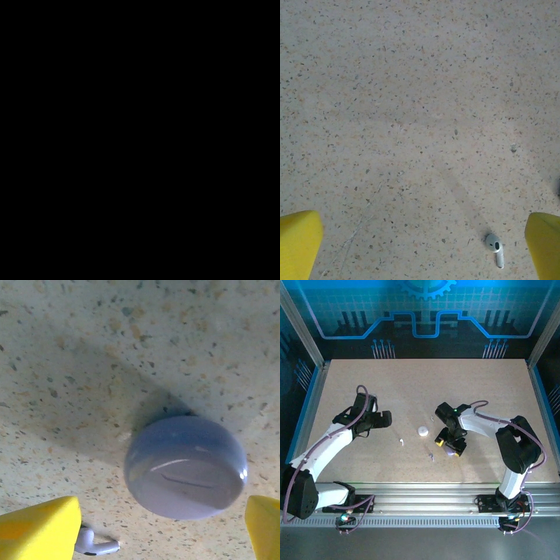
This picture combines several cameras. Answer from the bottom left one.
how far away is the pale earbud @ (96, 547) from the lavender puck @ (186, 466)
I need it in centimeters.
9.6
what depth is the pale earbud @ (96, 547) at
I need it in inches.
5.4
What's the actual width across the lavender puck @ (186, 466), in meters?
0.047
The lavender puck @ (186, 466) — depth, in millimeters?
82
